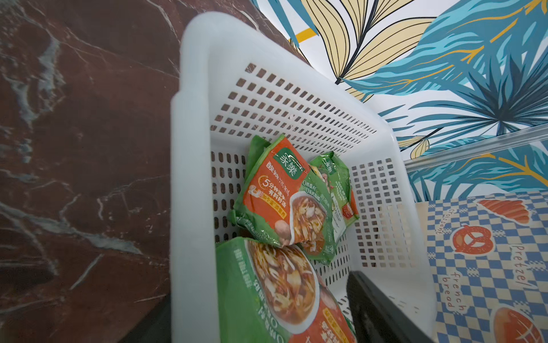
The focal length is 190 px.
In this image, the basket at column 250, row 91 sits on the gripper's left.
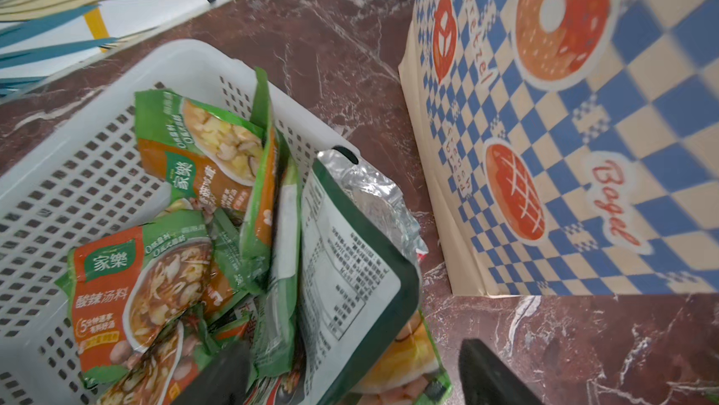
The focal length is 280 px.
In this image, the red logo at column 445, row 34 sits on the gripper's right.
